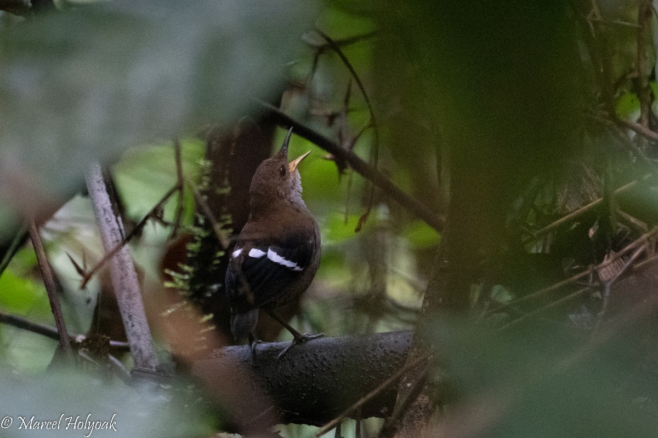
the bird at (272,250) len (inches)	4.9
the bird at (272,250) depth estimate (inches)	20.4
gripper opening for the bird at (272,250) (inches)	1.9
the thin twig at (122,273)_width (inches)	0.5
